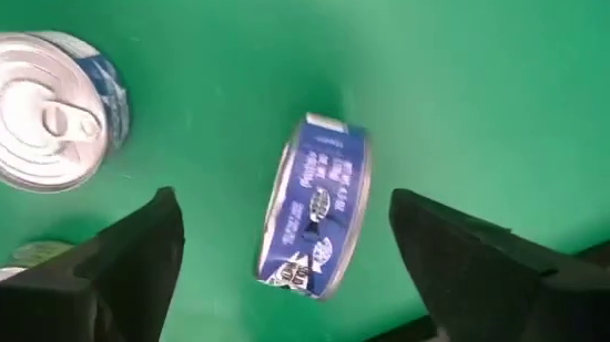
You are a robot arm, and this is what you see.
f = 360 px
The along-axis distance from the fingertips to the tipped tin @ (x=313, y=206) works out to 0.8 centimeters.
The lateral move that lines the hand up with the tipped tin @ (x=313, y=206) is 0.7 centimeters to the right.
